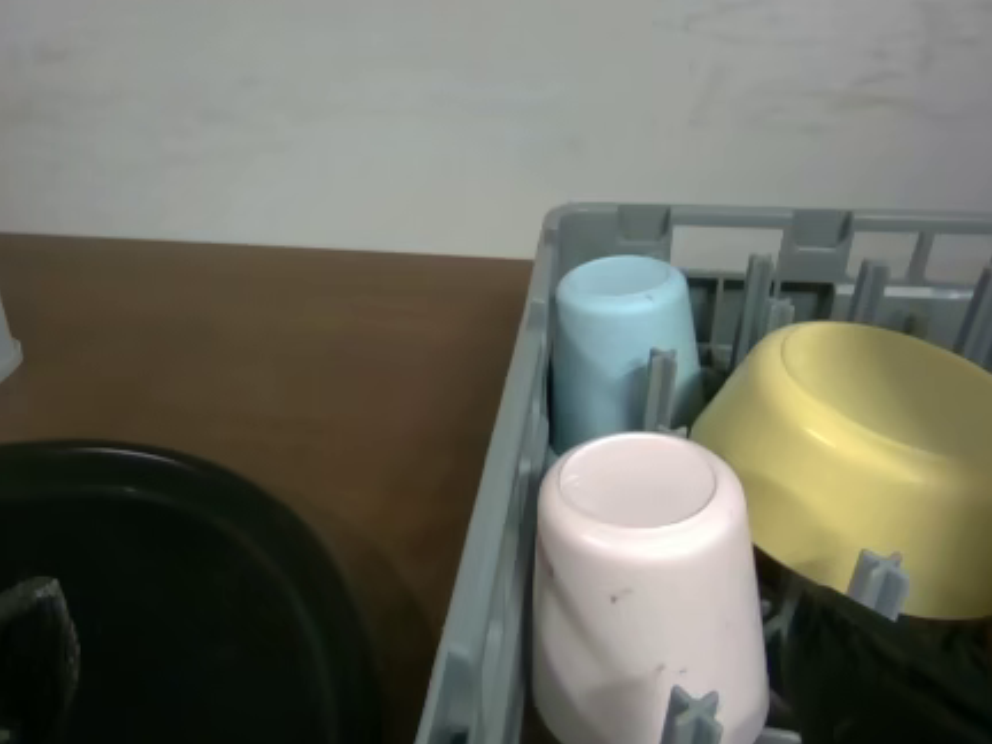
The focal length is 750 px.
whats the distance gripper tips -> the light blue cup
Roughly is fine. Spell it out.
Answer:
Twenty-four centimetres.
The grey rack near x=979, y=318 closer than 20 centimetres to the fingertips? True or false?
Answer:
False.
